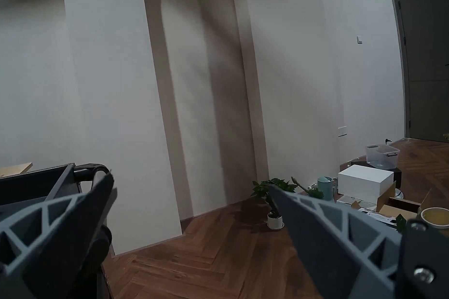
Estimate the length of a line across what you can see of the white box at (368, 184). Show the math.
True size ≈ 30.5 cm
Endpoints: (338, 178), (387, 188)
Apparent size = √((387 − 338)² + (188 − 178)²) = 50 px
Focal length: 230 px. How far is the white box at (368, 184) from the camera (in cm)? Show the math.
Depth = focal length × true size / apparent size = 230 × 30.5 / 50 = 140.3 cm
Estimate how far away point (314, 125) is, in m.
2.028
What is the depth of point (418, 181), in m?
1.760
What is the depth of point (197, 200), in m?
1.906
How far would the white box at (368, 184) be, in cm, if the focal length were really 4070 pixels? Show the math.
Depth = focal length × true size / apparent size = 4070 × 30.5 / 50 = 2482.7 cm
